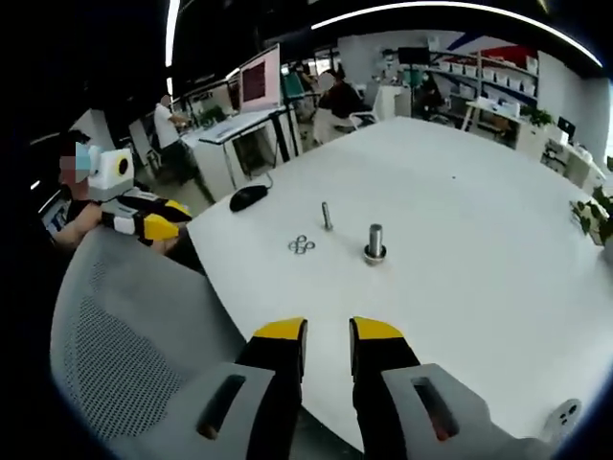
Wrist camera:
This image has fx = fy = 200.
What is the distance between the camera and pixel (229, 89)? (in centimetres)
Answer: Depth: 359.2 centimetres.
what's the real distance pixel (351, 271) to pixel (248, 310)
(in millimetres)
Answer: Roughly 172 millimetres.
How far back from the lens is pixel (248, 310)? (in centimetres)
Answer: It's about 27.8 centimetres away.
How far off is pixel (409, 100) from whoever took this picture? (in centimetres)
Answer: Estimated at 315.2 centimetres.
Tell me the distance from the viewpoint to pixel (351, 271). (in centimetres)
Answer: About 30.7 centimetres from the camera.
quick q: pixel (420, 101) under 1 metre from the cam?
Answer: no
